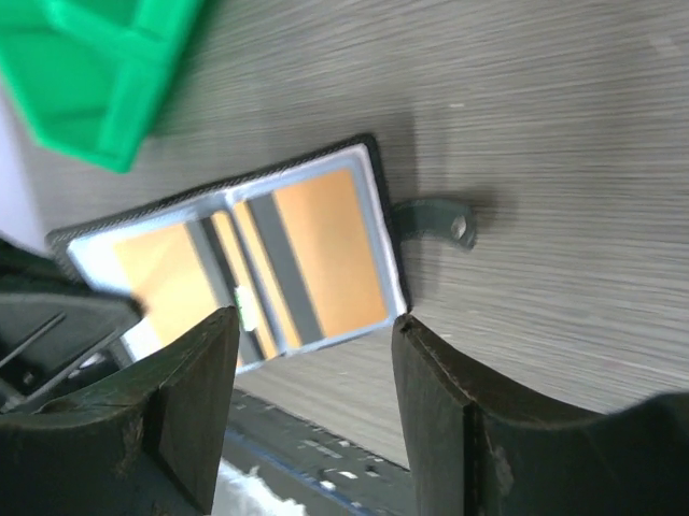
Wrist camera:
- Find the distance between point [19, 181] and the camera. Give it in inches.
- 25.6 in
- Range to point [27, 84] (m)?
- 0.331 m
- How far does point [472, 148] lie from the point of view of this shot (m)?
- 0.215 m
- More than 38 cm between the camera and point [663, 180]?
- no
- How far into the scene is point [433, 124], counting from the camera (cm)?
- 22.4 cm
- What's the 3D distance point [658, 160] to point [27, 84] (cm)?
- 39.3 cm
